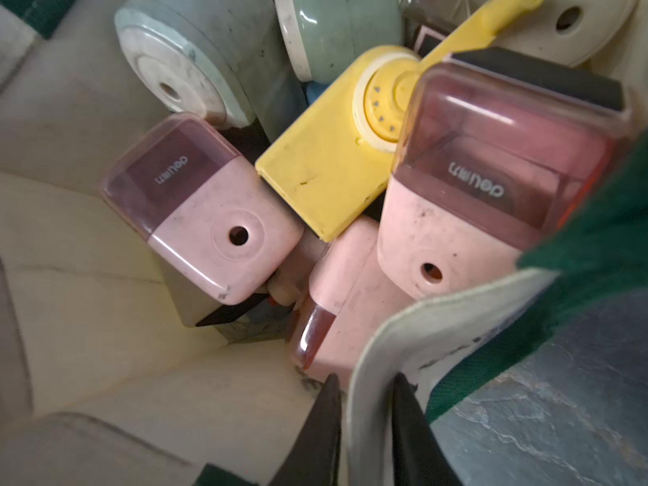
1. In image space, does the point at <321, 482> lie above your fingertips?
No.
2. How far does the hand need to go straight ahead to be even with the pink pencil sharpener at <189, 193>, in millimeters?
50 millimeters along the approach axis.
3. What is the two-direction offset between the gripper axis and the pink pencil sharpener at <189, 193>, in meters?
Shift 0.076 meters to the left and 0.051 meters up.
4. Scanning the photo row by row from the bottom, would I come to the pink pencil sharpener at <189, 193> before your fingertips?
No.
